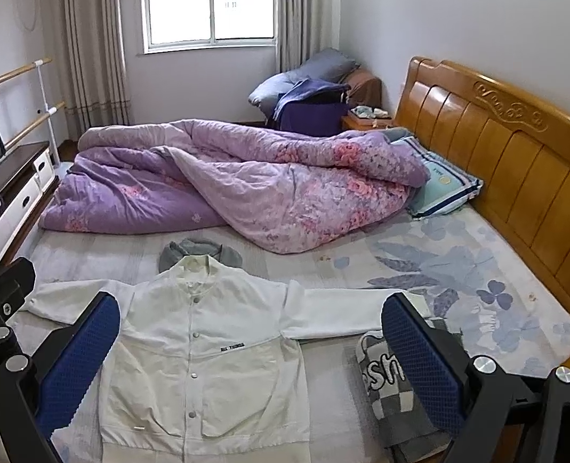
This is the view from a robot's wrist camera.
Pixel <158, 170> has a depth from the camera of 137 cm.
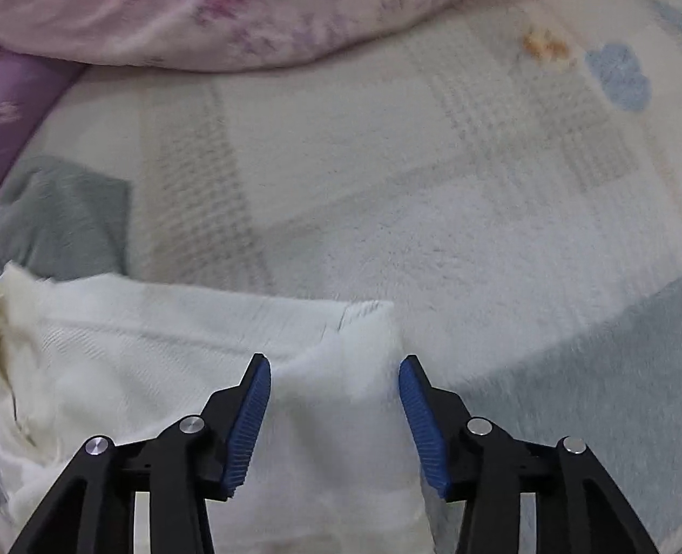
Pixel <407, 477> has a depth from the camera of 12 cm.
